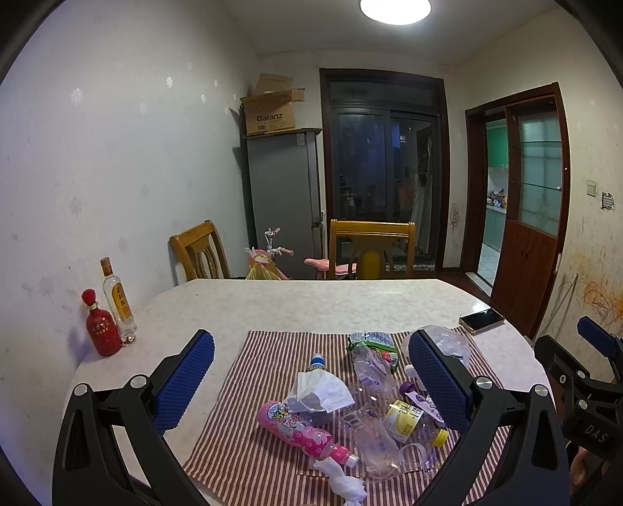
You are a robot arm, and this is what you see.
deeper of the green wrapper @ 371,341 and the pink bottle @ 302,431	green wrapper
the pale tabletop @ 296,303 z-depth (centimetres)	77
farther from lens, the spot at 273,96 or the red-and-white striped cloth @ 249,440	spot at 273,96
the yellow cap @ 440,437 camera range (centimetres)	26
spatial distance the green wrapper @ 371,341 to the crumpled white face mask @ 321,393 (centimetres)	20
the pale tabletop @ 296,303 to the red-and-white striped cloth @ 249,440 straight line (centimetres)	49
closest to lens, the spot at 329,197 or the crumpled white face mask @ 321,393	crumpled white face mask @ 321,393
sensor-to-spot at 371,294 distance (centimetres)	81
